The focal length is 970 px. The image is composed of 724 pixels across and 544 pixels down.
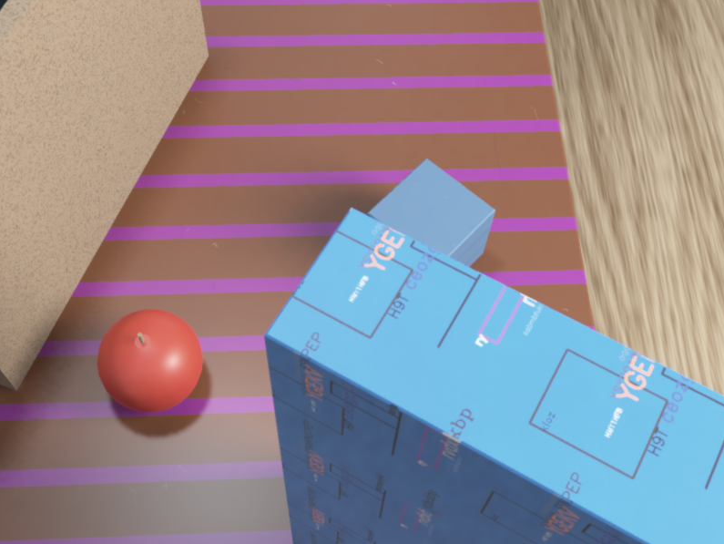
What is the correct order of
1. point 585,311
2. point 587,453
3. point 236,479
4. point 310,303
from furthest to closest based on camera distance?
1. point 585,311
2. point 236,479
3. point 310,303
4. point 587,453

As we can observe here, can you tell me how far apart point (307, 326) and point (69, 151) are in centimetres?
33.6

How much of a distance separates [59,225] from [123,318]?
0.239 ft

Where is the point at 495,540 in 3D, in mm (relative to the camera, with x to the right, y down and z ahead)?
(50, 99, 360)

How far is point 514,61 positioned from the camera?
774mm

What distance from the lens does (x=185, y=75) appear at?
2.404 ft

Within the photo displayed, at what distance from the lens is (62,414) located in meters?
0.626

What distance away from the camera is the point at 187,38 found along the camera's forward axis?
713 millimetres

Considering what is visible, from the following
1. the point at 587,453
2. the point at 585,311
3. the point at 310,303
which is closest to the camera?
the point at 587,453

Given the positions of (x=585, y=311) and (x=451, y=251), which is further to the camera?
(x=585, y=311)

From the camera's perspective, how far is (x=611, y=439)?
299 mm

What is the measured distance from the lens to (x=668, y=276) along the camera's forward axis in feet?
4.694

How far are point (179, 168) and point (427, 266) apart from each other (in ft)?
1.405

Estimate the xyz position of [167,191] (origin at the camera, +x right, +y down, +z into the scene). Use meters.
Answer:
(-0.142, -0.058, 0.706)

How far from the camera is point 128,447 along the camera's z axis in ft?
2.024

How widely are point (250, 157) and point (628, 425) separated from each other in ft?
1.550

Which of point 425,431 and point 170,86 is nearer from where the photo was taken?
point 425,431

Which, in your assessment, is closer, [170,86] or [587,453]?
[587,453]

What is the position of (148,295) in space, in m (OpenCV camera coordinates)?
(-0.146, 0.016, 0.667)

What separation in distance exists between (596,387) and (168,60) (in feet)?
1.574

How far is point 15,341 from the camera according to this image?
608 millimetres

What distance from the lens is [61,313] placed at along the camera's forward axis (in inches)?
25.94

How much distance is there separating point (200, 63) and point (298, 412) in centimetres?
46.1
